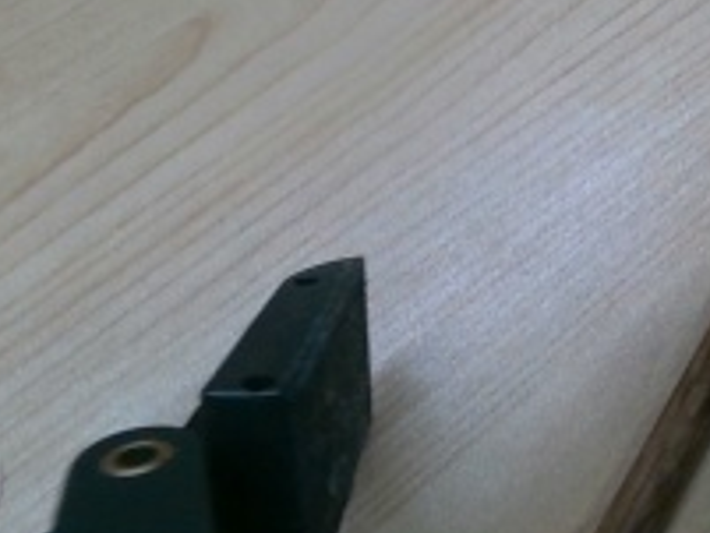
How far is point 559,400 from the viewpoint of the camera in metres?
0.107

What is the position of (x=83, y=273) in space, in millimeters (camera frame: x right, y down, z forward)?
(-42, 1, 130)

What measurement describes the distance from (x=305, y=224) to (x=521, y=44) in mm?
52

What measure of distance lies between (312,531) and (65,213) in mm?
82

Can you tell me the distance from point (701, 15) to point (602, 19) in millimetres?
18

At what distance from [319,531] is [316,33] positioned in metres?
0.098

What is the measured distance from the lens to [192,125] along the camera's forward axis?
14.0cm

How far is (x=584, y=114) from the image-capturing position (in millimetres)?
128

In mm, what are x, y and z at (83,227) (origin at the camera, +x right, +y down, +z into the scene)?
(-43, -6, 134)

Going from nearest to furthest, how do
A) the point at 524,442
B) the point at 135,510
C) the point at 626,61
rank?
the point at 135,510, the point at 524,442, the point at 626,61

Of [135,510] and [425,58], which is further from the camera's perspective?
[425,58]

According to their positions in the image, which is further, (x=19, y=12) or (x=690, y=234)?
(x=19, y=12)

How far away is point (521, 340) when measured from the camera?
0.369ft

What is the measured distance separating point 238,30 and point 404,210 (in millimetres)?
51

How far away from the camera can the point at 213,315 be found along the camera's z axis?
0.402 feet

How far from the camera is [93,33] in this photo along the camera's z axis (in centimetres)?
15.3

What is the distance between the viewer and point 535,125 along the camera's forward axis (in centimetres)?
12.9

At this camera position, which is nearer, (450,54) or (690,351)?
(690,351)

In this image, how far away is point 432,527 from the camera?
0.103 metres

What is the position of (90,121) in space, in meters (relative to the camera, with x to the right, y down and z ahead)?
(-0.045, -0.025, 0.143)

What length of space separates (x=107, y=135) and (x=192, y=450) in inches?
3.40

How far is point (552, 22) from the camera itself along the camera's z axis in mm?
138

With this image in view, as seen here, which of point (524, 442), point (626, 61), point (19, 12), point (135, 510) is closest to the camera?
point (135, 510)
